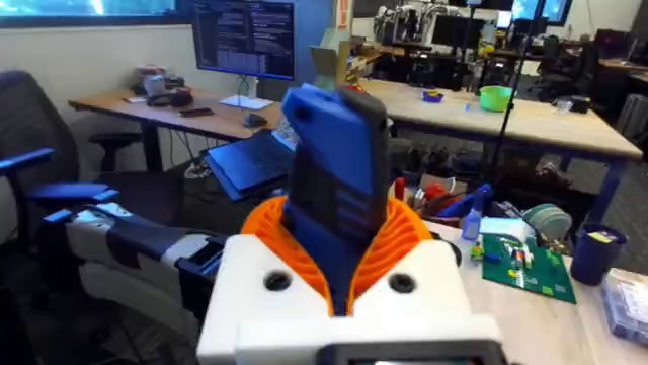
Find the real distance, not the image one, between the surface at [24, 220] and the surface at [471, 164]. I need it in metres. 2.867
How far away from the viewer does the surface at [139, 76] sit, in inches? 103.3
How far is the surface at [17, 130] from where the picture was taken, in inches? 63.2
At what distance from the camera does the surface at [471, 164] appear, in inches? 119.2
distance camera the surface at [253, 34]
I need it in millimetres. 2045
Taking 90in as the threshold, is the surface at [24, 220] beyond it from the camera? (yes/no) No
